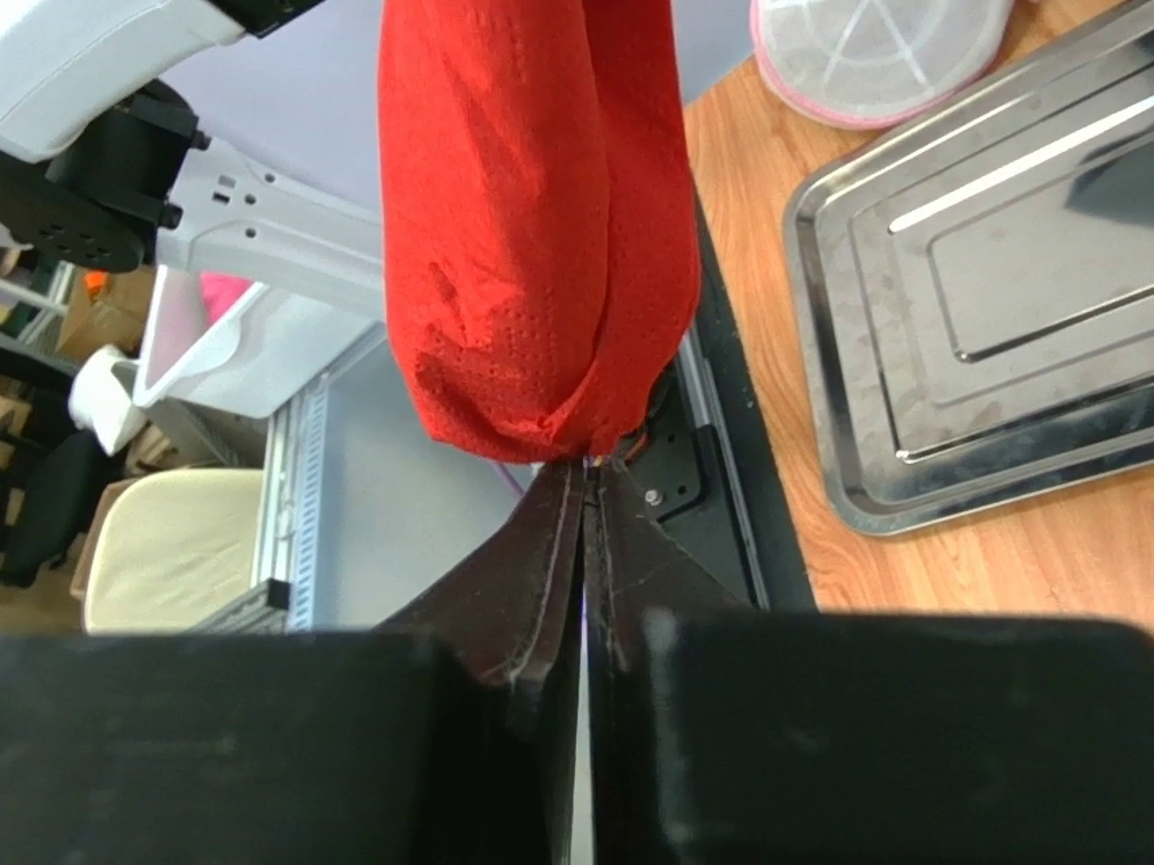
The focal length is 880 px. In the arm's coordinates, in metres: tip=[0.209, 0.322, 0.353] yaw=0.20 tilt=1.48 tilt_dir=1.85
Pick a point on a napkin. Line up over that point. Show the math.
Napkin: at (532, 195)
Where the gripper would land: (1111, 748)
Error right in the image: about 0.037 m, ignoring height (the point only appears left of the landing spot because of the viewpoint)
Error up in the image: about 0.004 m
Image right, in the arm's axes = (cos(yaw), sin(yaw)) = (cos(0.20), sin(0.20)) = (0.980, 0.199)
Image up, in the arm's axes = (-sin(yaw), cos(yaw)) = (-0.199, 0.980)
Move = error right * image right + error up * image up = 0.037 * (0.980, 0.199) + 0.004 * (-0.199, 0.980) = (0.035, 0.011) m
New position = tip + move = (0.209, 0.322) + (0.035, 0.011) = (0.244, 0.333) m
Distance to move = sqrt(0.035^2 + 0.011^2) = 0.037 m
Lined up before the move (within 0.02 m)? 0.037 >= 0.02, so no
